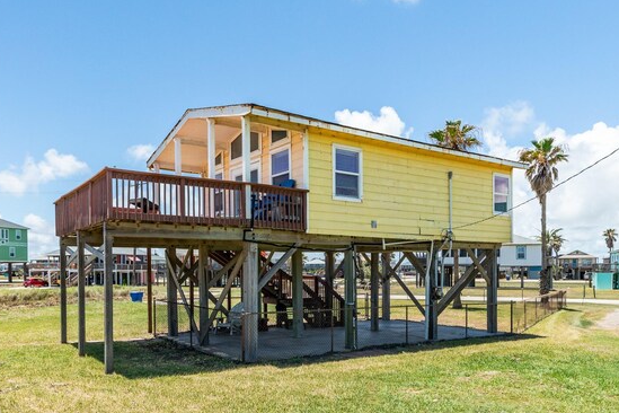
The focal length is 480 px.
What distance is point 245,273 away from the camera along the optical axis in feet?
37.2

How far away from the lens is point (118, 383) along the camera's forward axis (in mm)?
8644

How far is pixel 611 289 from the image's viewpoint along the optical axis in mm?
48943

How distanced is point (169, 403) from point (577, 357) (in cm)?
958

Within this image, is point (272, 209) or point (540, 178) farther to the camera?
point (540, 178)

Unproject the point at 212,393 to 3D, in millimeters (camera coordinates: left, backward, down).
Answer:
(1625, -7898, 3123)

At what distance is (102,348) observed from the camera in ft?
41.9

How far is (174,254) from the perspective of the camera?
15.6 metres

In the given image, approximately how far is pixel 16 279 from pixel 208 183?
67.5m

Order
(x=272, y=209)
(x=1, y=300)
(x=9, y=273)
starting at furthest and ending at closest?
(x=9, y=273) > (x=1, y=300) > (x=272, y=209)

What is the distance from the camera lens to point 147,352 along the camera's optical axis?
12.2 metres

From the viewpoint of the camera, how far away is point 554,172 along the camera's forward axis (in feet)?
102

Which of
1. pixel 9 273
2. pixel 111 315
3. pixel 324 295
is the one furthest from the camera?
pixel 9 273

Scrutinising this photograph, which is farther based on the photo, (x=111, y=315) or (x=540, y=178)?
(x=540, y=178)

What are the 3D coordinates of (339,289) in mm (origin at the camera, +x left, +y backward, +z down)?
(-2662, -42294, 7307)

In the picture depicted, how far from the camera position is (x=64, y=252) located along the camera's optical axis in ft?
45.7

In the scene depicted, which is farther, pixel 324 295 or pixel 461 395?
pixel 324 295

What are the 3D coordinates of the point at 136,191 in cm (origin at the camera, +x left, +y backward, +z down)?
(363, -997, -32)

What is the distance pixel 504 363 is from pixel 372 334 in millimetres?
5787

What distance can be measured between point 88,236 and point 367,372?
7.75 metres

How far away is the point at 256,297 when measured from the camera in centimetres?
1123

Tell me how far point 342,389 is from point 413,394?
1.18m

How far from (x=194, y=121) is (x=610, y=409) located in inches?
429
